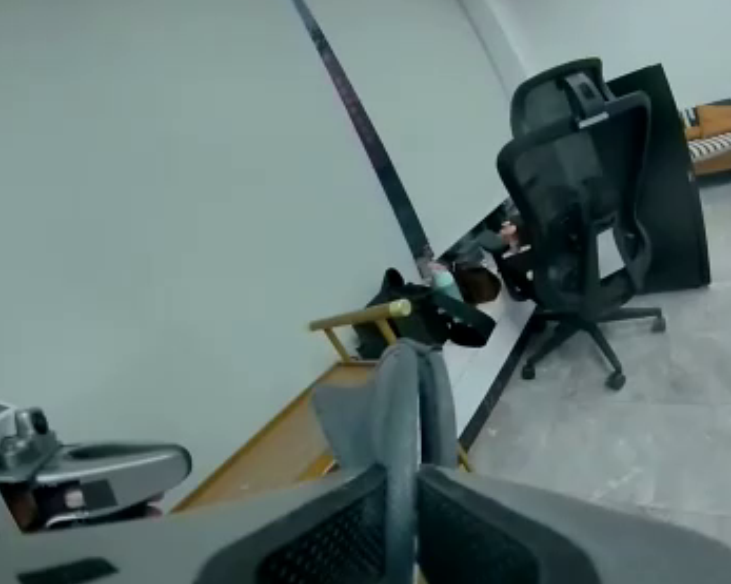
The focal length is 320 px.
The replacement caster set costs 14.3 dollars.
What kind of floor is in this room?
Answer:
Grey tiled floor
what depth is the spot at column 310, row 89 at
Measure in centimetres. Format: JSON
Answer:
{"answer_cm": 120.2}
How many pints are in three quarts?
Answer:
Six pints
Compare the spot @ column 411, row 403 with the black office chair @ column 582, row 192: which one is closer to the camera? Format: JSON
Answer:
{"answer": "spot @ column 411, row 403"}
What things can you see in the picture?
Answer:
There is a mesh-backed swivel chair, a wooden frame, a black bag, a grey cloth, a dark panel and part of a gripper.
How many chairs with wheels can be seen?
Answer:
One
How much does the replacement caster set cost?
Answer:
The replacement caster set costs 14.3 dollars.
